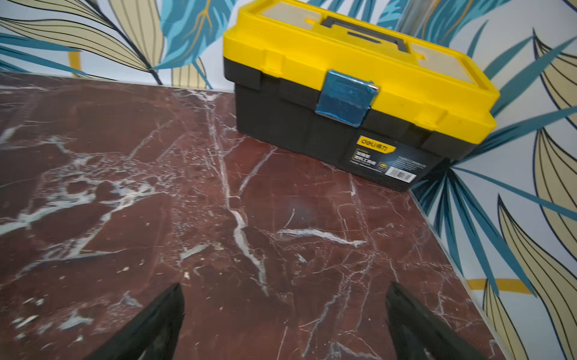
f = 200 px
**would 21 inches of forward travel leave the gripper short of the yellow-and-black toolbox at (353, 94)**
no

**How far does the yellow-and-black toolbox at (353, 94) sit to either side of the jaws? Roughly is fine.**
3 inches right

